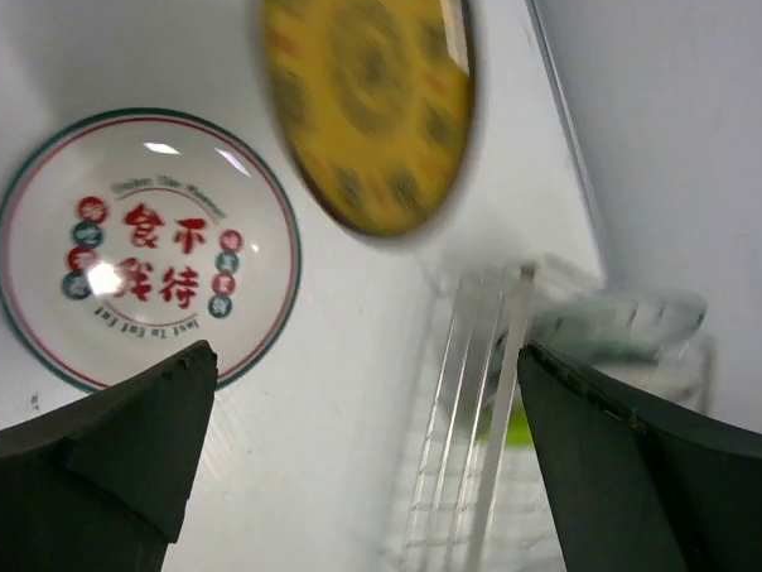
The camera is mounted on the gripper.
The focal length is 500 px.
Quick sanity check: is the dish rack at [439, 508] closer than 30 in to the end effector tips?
Yep.
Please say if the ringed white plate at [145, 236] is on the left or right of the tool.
Left.
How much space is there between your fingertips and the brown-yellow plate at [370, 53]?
158 mm.
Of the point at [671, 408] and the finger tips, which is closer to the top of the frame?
The finger tips.
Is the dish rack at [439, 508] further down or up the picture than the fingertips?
Down.
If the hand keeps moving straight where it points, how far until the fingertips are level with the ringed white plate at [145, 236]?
134 mm.
